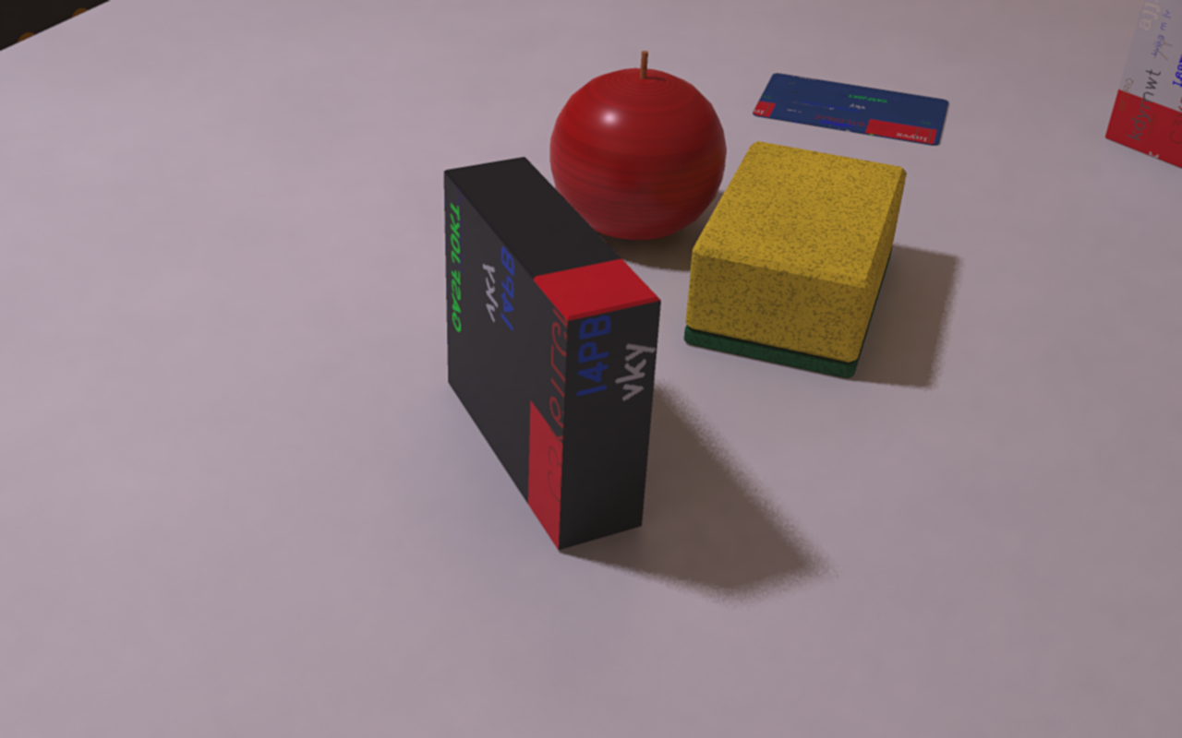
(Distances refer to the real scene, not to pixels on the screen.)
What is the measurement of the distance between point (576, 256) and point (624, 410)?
43 mm

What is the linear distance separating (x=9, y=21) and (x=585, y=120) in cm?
40.4

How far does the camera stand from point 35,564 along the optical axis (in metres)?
0.365

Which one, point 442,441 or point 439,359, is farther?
point 439,359

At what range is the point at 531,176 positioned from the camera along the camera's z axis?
0.396 meters

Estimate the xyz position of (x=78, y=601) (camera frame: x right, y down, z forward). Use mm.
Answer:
(-134, 61, 355)

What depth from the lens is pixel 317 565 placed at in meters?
0.370

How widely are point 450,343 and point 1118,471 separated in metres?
0.212

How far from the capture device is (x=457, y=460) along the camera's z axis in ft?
1.343

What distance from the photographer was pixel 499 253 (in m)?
0.369

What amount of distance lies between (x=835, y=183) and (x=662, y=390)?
0.108 metres

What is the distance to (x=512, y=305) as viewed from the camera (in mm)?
368

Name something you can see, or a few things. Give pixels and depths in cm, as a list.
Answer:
- box [549,348]: 34.9 cm
- card [853,109]: 63.6 cm

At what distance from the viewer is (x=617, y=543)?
382 millimetres

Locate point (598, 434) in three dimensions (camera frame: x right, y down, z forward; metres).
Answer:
(0.002, 0.017, 0.360)

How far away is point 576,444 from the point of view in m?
0.358

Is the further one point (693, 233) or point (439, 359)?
point (693, 233)

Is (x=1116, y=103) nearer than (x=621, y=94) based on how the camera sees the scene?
No
